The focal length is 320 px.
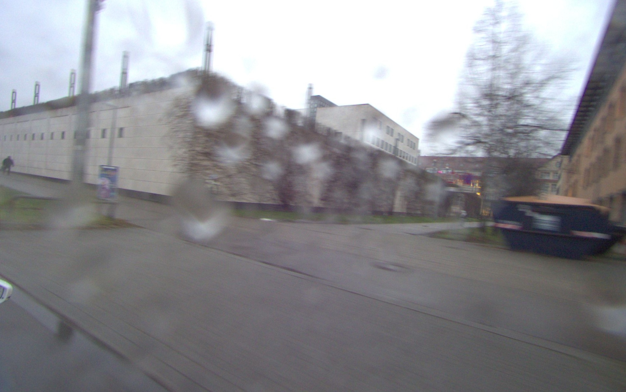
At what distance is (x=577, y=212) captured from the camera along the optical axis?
1092 centimetres

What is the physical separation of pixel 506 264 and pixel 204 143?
1387 centimetres

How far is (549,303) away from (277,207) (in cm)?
1742

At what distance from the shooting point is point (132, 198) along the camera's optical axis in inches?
709

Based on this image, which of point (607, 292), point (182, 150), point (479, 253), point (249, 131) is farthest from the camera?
point (249, 131)

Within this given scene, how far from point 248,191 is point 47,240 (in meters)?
12.7

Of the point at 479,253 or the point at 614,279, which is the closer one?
the point at 614,279

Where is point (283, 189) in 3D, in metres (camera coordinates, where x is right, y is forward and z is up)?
(-2.07, 21.55, 0.95)

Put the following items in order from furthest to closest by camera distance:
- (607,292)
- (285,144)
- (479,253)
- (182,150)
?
(285,144) > (182,150) > (479,253) > (607,292)

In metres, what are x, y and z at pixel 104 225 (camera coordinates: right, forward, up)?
(-5.27, 8.08, -0.50)

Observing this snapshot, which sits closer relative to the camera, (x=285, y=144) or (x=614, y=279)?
(x=614, y=279)

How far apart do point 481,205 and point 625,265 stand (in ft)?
20.7

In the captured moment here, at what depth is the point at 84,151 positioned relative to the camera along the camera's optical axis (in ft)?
27.9

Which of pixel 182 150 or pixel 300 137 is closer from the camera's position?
pixel 182 150

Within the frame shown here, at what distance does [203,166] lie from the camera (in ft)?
53.6

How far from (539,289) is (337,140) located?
77.6 feet

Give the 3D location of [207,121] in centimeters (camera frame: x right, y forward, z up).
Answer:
(-540, 1621, 402)

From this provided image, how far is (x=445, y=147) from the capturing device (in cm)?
1828

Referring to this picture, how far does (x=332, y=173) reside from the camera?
26.4 m

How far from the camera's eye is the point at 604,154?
24555 millimetres

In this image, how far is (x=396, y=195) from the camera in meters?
39.1

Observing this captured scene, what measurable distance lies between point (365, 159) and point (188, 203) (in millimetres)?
19121

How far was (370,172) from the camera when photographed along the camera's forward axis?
32.3 metres
